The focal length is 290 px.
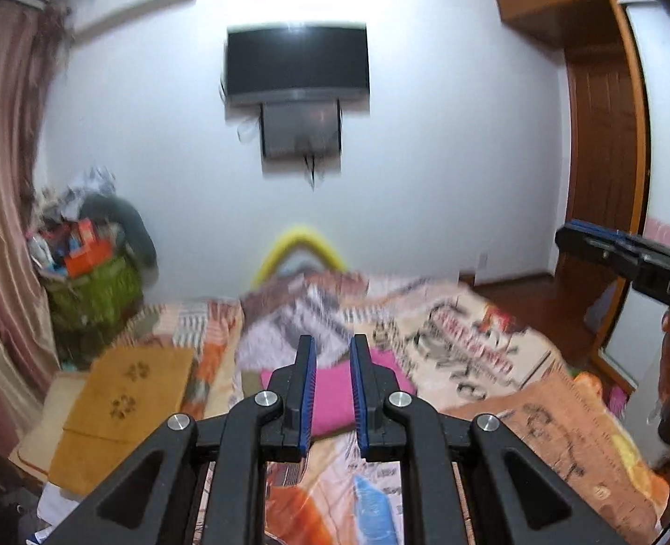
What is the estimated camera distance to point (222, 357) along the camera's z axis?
32.04 inches

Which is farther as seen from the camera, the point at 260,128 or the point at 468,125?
the point at 468,125

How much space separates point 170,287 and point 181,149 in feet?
2.699

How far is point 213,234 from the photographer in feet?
4.944

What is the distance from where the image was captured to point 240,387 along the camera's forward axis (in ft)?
1.923

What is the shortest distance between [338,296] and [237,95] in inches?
44.57

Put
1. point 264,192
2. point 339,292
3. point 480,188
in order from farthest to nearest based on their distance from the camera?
point 480,188
point 264,192
point 339,292

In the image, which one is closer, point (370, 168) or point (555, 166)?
point (370, 168)

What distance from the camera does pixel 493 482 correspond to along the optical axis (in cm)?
4.4

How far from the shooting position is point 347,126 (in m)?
1.408

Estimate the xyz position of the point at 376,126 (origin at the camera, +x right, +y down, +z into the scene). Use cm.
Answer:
(23.0, -80.5, 143.2)

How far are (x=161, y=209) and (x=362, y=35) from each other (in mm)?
1474

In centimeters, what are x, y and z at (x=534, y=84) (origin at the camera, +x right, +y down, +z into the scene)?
(151.7, -141.9, 142.5)

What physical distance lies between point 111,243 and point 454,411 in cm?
163.6

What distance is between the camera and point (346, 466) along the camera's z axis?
1.227 ft

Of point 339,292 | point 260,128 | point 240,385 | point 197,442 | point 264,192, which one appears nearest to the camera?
point 197,442

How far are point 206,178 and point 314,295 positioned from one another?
40.30 inches

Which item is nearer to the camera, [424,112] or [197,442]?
[197,442]

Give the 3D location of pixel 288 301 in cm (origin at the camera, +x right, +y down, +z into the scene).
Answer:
(-13.2, 8.3, 80.6)

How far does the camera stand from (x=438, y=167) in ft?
5.197

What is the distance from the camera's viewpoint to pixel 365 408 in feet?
0.247

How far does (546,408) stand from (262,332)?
719 millimetres

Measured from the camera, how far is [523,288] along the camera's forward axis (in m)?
2.009
